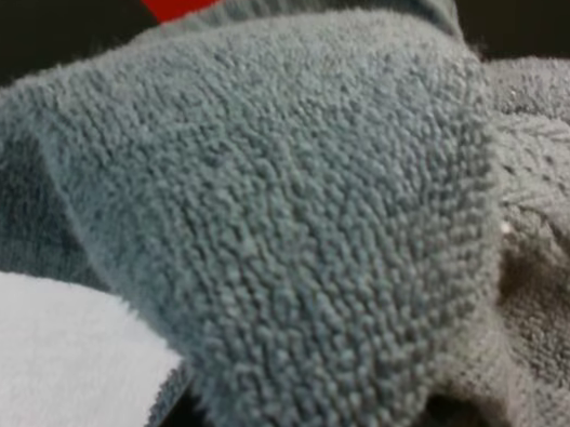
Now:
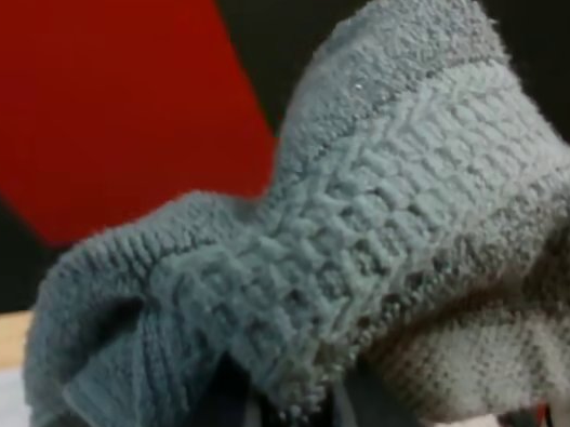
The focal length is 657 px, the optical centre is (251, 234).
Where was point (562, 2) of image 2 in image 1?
out of view
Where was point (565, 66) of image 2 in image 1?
out of view
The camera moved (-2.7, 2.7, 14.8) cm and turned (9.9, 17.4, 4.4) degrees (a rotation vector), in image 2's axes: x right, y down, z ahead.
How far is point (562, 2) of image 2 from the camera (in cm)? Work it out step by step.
Same point in image 1: out of view, so can't triangulate
Estimated depth ≈ 51.9 cm
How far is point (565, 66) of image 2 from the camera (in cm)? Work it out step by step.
Same point in image 1: out of view, so can't triangulate
Estimated depth ≈ 56.5 cm
